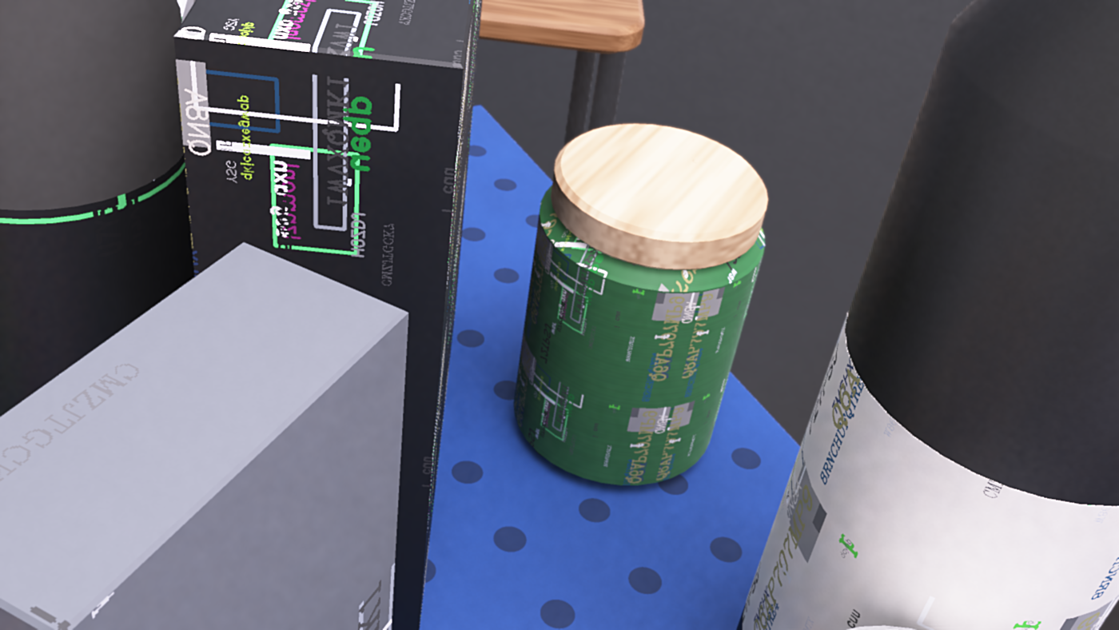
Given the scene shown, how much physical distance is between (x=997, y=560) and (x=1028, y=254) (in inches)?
3.09

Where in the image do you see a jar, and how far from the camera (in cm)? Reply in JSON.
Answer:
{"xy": [636, 301], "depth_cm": 38.8}

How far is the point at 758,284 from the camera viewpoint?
167.6 cm

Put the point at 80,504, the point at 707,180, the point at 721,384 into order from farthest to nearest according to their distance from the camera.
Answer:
the point at 721,384 > the point at 707,180 > the point at 80,504

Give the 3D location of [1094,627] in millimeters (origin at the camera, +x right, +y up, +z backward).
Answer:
(133, -78, -288)

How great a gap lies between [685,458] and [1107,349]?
235 millimetres

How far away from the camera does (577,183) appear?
393 mm

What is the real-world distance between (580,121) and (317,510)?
4.957 ft

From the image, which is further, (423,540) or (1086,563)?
(423,540)

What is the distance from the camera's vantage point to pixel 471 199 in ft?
1.96

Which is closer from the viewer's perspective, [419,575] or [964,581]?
[964,581]

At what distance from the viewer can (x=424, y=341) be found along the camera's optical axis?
0.30 metres

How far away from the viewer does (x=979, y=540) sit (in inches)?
10.23

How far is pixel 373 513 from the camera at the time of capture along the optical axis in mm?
251

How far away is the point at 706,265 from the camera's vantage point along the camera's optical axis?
0.39 metres

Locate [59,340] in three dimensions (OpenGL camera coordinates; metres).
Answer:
(-0.138, -0.007, -0.319)

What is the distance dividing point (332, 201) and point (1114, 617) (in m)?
1.24

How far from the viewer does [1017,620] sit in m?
0.27
